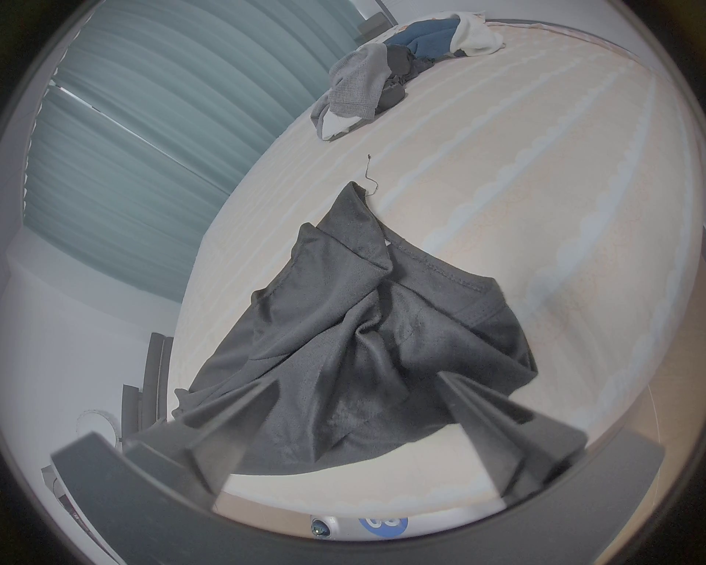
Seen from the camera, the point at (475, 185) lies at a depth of 13.0 cm.
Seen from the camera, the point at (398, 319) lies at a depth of 12.1 cm.
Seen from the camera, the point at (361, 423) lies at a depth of 10.5 cm.
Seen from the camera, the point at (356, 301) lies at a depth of 14.0 cm.
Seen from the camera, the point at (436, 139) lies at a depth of 17.3 cm.
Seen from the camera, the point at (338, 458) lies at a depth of 10.3 cm.
